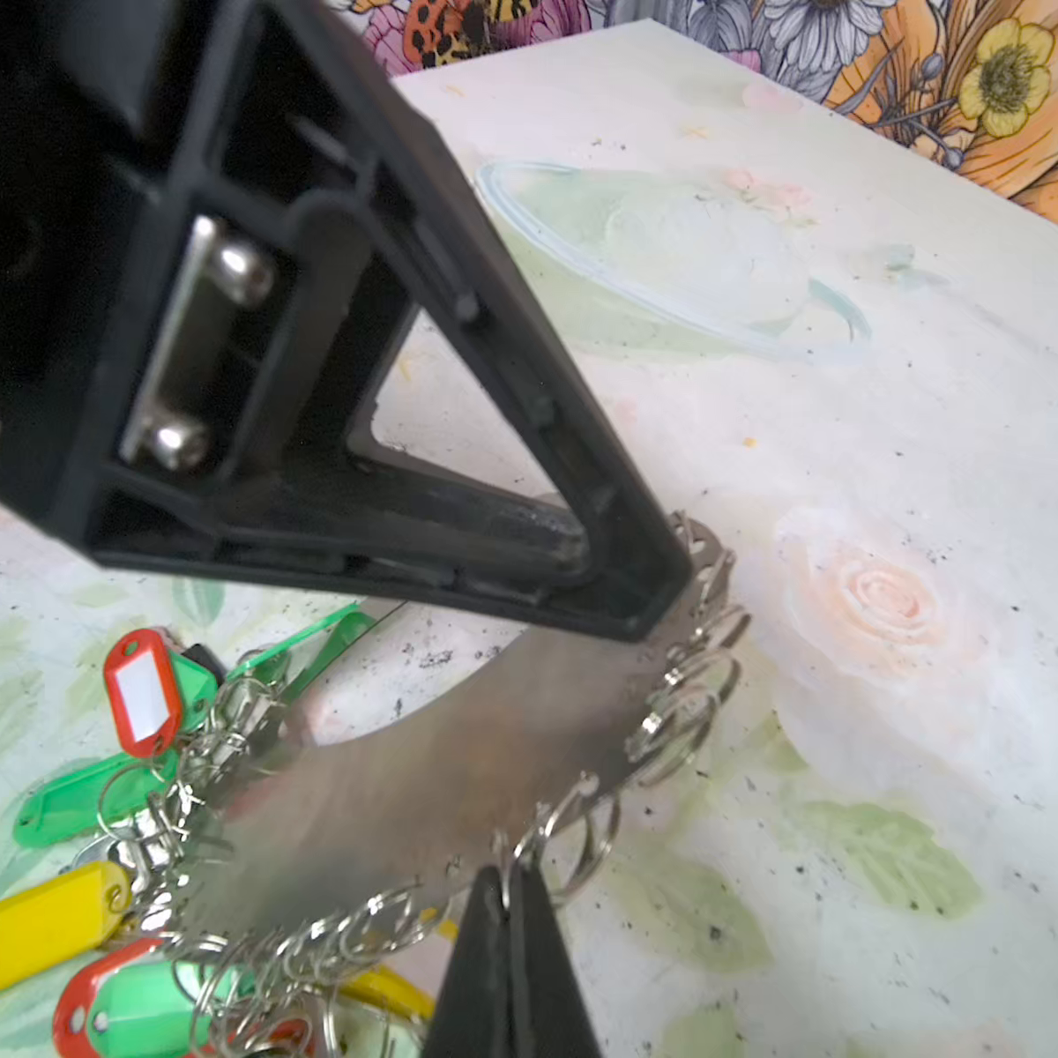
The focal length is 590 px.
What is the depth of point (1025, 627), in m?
0.232
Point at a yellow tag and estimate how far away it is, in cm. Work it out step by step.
Location: (62, 916)
Endpoints: (21, 892), (54, 966)
Size in pixels = sqrt((54 - 21)**2 + (966 - 892)**2) = 81 px
Real size ~ 2.2 cm
Distance = focal length * real size / size in pixels = 590 * 2.2 / 81 = 16.0 cm
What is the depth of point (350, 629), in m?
0.225
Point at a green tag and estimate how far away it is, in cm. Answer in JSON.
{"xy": [56, 813], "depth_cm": 18.5}
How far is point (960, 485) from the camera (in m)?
0.271
